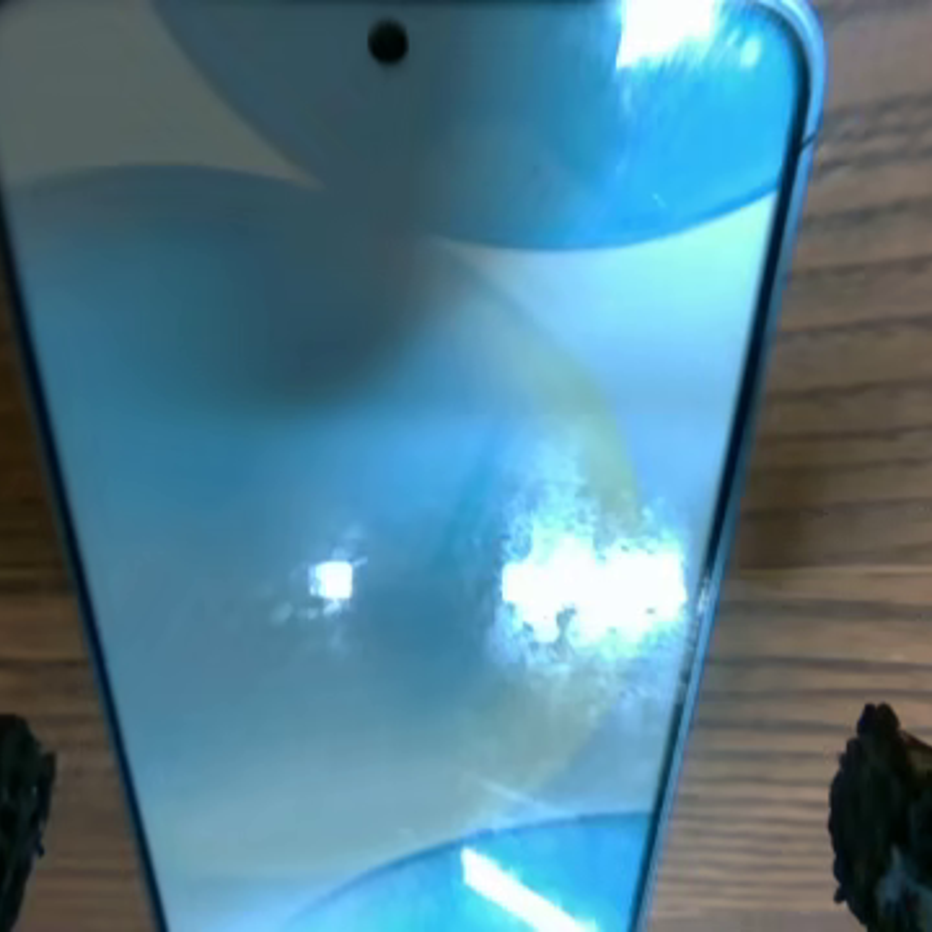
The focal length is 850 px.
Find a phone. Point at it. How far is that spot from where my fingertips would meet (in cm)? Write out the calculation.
Where the fingertips would meet: pixel (444, 765), depth ≈ 9.5 cm
Phone: pixel (394, 223), depth ≈ 7.8 cm
Ahead = object depth - fingertip depth = 7.8 - 9.5 = -1.7 cm
Right of the fingertips ≈ -0.4 cm
Down from the fingertips ≈ -5.6 cm
Total distance = √(ahead² + right² + down²) = √((-1.7)² + (-0.4)² + (-5.6)²) = 5.9 cm
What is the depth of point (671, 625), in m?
0.101
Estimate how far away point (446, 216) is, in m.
0.077
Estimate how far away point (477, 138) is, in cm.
7.4
